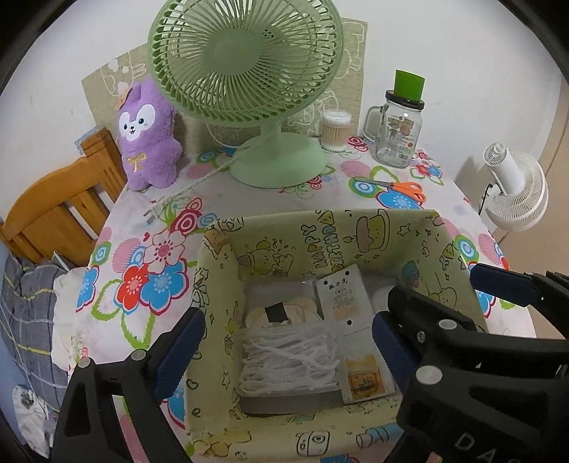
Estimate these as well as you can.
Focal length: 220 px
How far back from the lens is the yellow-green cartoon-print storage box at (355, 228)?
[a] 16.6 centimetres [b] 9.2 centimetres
a
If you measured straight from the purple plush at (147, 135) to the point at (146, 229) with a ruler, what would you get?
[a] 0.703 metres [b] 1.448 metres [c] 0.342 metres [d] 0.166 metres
d
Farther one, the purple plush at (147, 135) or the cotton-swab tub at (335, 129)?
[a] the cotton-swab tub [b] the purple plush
a
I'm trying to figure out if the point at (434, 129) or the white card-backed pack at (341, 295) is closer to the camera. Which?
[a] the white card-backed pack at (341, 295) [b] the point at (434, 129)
a
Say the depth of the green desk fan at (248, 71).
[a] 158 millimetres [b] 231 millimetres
a
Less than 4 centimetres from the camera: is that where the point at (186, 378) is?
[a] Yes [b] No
b
